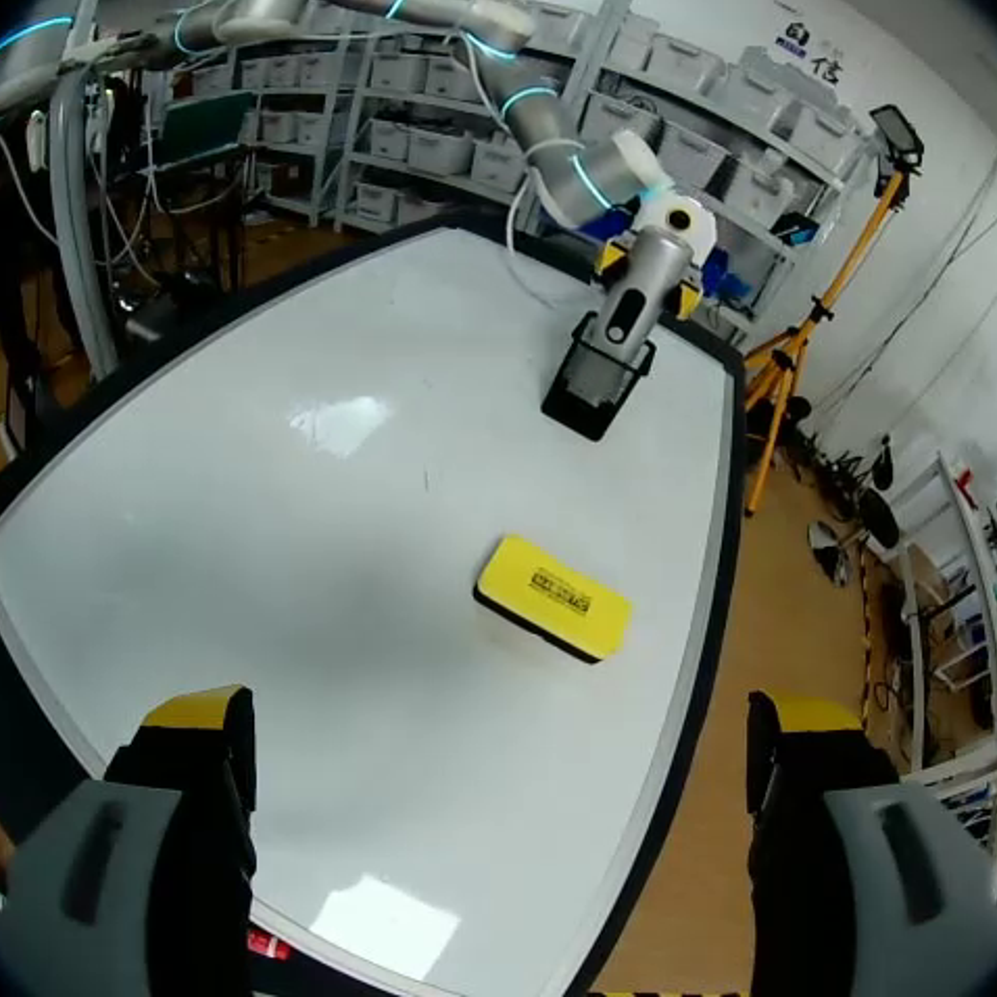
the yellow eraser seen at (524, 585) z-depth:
11.9 inches.
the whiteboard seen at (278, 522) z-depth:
11.8 inches.
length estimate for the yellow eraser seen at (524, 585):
4.3 inches.
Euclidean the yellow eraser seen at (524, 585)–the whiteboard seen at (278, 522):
7.4 inches.
